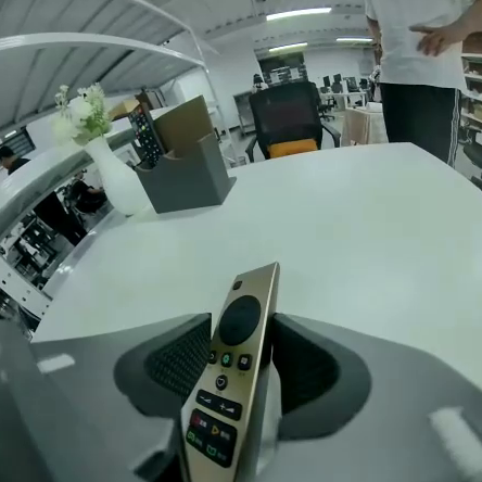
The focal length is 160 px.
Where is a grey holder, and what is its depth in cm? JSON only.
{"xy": [194, 180], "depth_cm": 25.0}
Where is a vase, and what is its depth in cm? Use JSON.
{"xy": [122, 185], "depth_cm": 32.8}
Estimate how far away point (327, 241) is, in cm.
15.3
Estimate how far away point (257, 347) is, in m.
0.087
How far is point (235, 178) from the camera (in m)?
0.327
